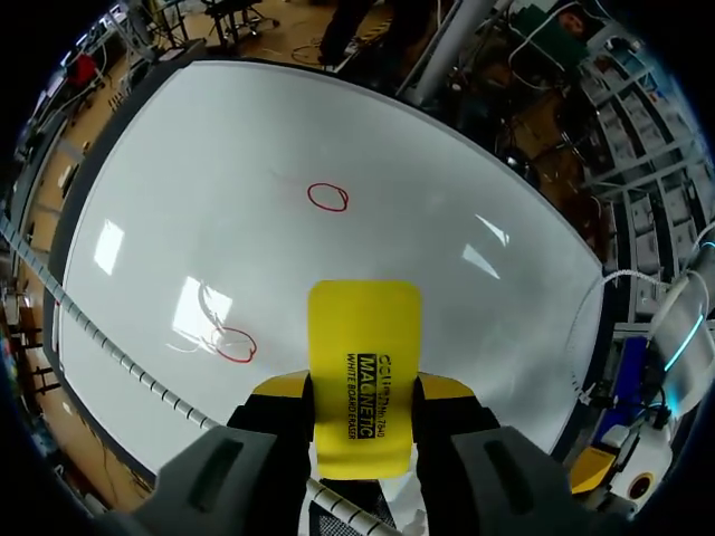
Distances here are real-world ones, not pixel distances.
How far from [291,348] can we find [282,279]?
5.9cm

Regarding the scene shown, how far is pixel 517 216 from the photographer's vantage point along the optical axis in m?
0.243

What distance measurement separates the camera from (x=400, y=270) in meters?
0.209

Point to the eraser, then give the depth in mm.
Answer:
(363, 380), 92 mm

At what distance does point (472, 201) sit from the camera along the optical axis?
0.232 metres

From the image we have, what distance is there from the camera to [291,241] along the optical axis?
0.641 feet

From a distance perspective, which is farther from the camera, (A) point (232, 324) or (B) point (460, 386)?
(A) point (232, 324)

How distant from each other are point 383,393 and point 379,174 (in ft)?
0.633

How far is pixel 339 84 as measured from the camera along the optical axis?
22.0 centimetres

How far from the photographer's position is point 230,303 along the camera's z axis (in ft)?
0.594

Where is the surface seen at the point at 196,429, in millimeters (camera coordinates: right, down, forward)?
(-175, 163, 158)

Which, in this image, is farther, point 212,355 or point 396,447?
point 212,355

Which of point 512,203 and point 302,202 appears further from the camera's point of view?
point 512,203

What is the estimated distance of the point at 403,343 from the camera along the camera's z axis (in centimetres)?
9.5

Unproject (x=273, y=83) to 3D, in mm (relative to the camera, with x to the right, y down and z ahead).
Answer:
(-113, -239, 206)

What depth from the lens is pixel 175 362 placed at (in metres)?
0.163

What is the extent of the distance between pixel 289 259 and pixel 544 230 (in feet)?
1.060

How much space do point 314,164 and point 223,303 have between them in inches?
6.01
